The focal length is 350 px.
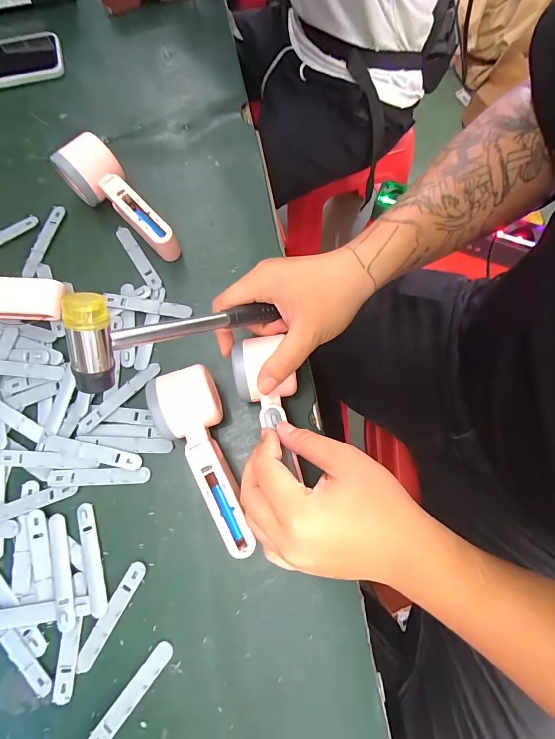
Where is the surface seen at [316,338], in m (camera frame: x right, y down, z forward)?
(0.032, -0.025, 0.286)

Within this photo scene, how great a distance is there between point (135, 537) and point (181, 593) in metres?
0.064

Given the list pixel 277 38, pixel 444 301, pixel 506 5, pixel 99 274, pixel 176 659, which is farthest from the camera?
pixel 506 5

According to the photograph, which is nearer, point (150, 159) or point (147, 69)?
point (150, 159)

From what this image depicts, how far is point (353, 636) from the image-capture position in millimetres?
294

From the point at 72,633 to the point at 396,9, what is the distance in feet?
2.745

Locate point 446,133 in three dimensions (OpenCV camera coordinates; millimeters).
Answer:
(698, -974, 1430)

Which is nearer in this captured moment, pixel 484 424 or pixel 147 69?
pixel 484 424

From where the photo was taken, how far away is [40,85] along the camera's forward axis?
0.455 m

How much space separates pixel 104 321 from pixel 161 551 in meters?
0.225

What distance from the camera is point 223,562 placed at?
0.315 m

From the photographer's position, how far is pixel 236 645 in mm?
296

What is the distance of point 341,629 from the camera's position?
29.5cm

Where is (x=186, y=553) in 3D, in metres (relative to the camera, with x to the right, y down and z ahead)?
(-0.082, 0.167, 0.315)

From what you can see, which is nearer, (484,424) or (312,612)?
(312,612)

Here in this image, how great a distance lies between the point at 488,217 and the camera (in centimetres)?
30.8

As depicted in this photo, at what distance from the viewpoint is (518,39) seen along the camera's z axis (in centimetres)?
107.3

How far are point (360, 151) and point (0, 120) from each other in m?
0.549

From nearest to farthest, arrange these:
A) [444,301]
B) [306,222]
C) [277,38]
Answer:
1. [444,301]
2. [277,38]
3. [306,222]

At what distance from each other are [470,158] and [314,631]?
425mm

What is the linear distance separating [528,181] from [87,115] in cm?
51.3

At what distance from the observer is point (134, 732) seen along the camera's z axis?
11.14 inches

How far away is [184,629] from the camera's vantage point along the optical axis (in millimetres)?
300
